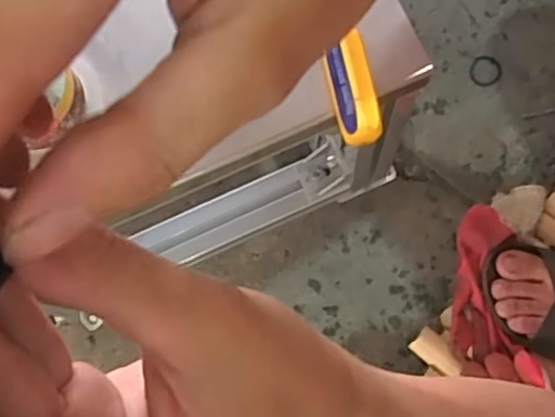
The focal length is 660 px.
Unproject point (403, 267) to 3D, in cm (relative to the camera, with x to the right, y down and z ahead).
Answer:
(13.6, 6.4, 70.7)

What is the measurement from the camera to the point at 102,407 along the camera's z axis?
0.169m

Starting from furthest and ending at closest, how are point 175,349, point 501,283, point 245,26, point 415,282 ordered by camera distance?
point 415,282 > point 501,283 > point 175,349 > point 245,26

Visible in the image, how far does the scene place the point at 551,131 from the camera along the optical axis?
0.730m

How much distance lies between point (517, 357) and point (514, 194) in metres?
0.169

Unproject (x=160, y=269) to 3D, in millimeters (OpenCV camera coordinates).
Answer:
(-28, 15, 159)

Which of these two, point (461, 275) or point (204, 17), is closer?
point (204, 17)

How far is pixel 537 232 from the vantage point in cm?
66.3

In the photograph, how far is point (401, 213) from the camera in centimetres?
72.1

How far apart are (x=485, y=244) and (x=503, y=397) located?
366 millimetres

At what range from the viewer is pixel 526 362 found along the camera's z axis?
0.576 metres

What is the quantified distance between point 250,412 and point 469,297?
512mm

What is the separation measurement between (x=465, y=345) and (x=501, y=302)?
53 millimetres

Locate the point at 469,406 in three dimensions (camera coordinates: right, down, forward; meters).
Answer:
(0.080, 0.082, 0.270)

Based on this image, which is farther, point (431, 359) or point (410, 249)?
point (410, 249)

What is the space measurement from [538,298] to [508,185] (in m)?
0.150

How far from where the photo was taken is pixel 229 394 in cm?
15.9

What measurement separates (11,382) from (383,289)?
1.883 feet

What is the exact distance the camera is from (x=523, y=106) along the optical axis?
74.1cm

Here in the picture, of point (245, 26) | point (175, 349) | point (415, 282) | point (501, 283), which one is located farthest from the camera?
point (415, 282)

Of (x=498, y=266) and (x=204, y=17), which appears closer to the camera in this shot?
(x=204, y=17)

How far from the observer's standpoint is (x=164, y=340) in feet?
0.512

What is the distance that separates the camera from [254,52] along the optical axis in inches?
5.37
